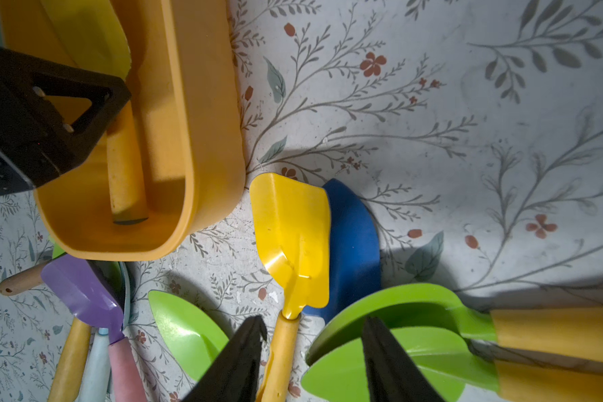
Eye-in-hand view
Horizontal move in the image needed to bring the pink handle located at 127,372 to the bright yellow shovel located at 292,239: right.
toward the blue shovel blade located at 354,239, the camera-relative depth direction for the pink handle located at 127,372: closer
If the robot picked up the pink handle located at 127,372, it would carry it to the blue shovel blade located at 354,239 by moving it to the right in the frame.
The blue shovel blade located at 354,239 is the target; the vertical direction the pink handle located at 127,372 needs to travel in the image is up.
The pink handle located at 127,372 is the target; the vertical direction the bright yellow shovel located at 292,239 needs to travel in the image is down.
